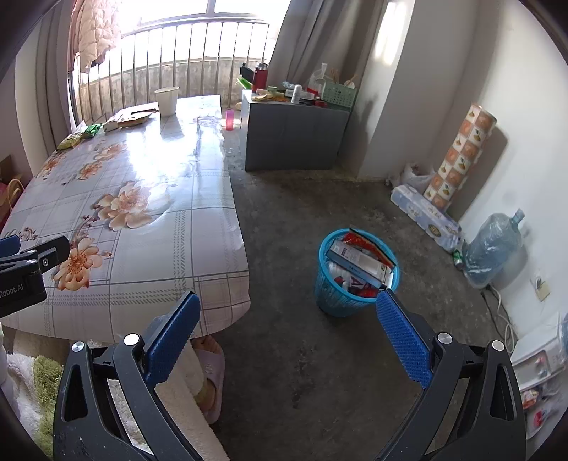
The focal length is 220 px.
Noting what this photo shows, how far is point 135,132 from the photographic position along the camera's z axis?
0.387 m

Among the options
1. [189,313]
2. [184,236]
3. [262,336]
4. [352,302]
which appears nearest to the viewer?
[189,313]

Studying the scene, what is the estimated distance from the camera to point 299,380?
20.64 inches

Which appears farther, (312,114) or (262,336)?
(312,114)

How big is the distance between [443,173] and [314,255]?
96.1 cm

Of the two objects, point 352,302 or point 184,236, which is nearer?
point 184,236

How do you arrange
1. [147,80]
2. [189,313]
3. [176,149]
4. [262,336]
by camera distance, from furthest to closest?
[147,80] → [262,336] → [176,149] → [189,313]

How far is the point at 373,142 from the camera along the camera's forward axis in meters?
1.135

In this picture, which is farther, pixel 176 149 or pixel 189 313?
pixel 176 149

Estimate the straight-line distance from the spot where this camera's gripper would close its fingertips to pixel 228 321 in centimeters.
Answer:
9.0

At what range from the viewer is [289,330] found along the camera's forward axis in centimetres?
62.8

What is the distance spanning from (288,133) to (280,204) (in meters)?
0.390

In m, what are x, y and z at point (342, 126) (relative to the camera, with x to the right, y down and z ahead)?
(0.298, -0.602, 1.100)

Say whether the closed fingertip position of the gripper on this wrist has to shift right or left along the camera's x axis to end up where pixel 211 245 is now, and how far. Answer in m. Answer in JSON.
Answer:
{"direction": "left", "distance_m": 0.081}

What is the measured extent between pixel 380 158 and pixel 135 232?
136.7 cm

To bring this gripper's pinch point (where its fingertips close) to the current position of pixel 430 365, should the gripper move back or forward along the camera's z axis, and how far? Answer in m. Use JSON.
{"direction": "back", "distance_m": 0.074}

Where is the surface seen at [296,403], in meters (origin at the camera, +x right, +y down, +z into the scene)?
(0.019, 0.481, 0.474)

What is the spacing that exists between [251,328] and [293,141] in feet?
3.059

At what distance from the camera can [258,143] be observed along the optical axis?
105.3 cm

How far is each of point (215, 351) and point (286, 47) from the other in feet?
4.835

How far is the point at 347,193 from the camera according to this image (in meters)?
1.186

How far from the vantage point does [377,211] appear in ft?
3.716

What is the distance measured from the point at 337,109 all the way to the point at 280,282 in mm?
925

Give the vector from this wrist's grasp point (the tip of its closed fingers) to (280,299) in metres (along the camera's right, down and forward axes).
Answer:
(-0.032, 0.184, 0.567)

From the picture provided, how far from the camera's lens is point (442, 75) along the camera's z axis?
82.2 cm

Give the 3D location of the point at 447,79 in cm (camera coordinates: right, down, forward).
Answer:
(101.3, -98.3, 85.0)

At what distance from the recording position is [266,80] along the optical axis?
1018 millimetres
